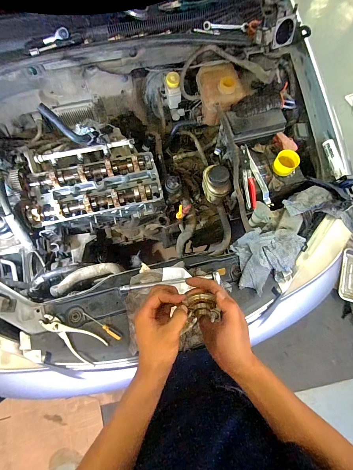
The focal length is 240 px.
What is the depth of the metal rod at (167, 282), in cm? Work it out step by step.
Opposite edges: (119, 287), (221, 279)
Actual size across the view ≈ 29.1 cm
Apparent size = √((221 - 119)² + (287 - 279)²) = 102 px
Distance = focal length × actual size / apparent size = 240 × 29.1 / 102 = 68.5 cm
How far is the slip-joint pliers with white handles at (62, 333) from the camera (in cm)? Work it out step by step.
Opposite edges: (39, 323), (94, 363)
Actual size across the view ≈ 18.8 cm
Apparent size = √((94 - 39)² + (363 - 323)²) = 68 px
Distance = focal length × actual size / apparent size = 240 × 18.8 / 68 = 66.4 cm
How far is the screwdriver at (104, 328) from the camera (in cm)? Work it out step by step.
Opposite edges: (83, 311), (120, 340)
Actual size across the view ≈ 13.3 cm
Apparent size = √((120 - 83)² + (340 - 311)²) = 47 px
Distance = focal length × actual size / apparent size = 240 × 13.3 / 47 = 67.9 cm
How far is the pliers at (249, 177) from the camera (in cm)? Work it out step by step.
Opposite edges: (242, 146), (253, 209)
Actual size across the view ≈ 21.3 cm
Apparent size = √((253 - 242)² + (209 - 146)²) = 64 px
Distance = focal length × actual size / apparent size = 240 × 21.3 / 64 = 79.9 cm
